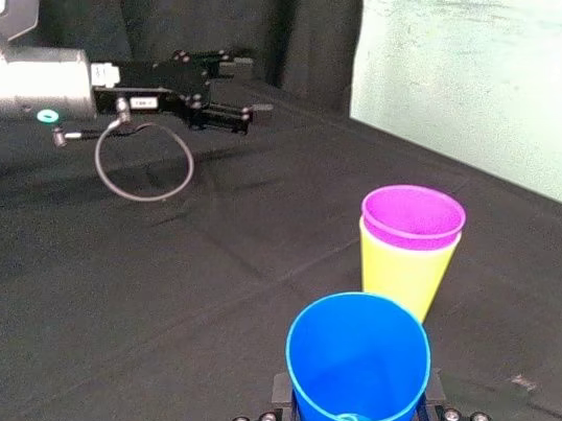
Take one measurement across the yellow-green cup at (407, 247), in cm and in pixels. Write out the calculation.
Real size ≈ 6.1 cm
Opposite edges: (359, 226), (448, 265)
Size in pixels = √((448 − 359)² + (265 − 226)²) = 97 px
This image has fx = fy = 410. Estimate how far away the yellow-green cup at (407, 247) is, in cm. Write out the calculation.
Depth = focal length × real size ÷ size in pixels = 410 × 6.1 ÷ 97 = 25.8 cm
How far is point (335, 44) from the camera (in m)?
0.837
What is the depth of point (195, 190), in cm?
45.6
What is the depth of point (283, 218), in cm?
41.9
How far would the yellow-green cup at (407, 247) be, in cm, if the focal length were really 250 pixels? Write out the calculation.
Depth = focal length × real size ÷ size in pixels = 250 × 6.1 ÷ 97 = 15.7 cm
